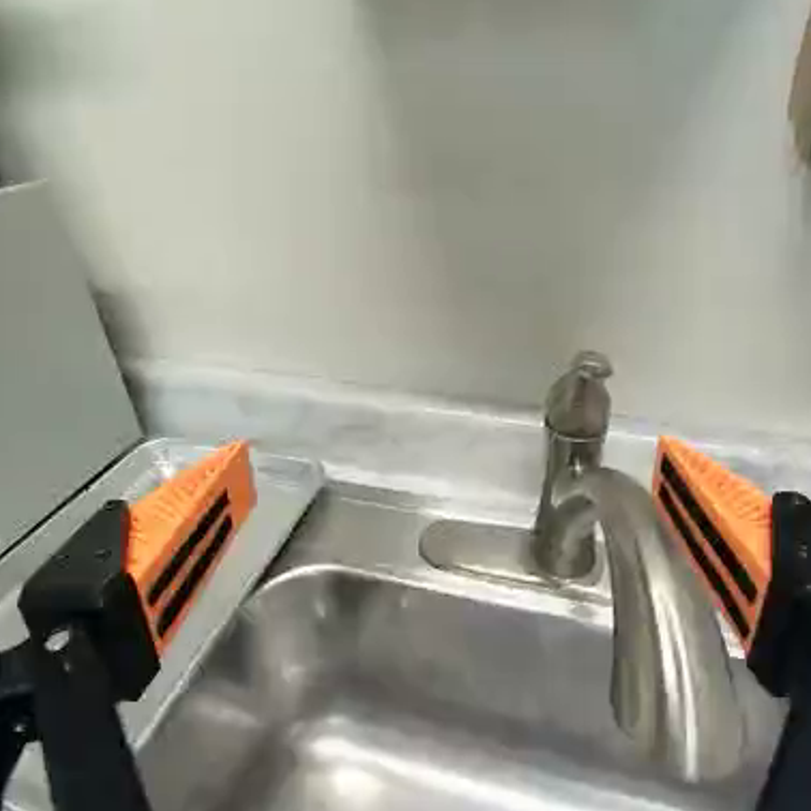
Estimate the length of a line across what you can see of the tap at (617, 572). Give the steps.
True span ≈ 23.5 cm
Endpoints: (547, 404), (705, 780)
Span in the image = √((705 - 547)² + (780 - 404)²) = 408 px
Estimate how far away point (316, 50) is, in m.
0.414
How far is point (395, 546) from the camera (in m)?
0.493
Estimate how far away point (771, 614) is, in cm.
11.5
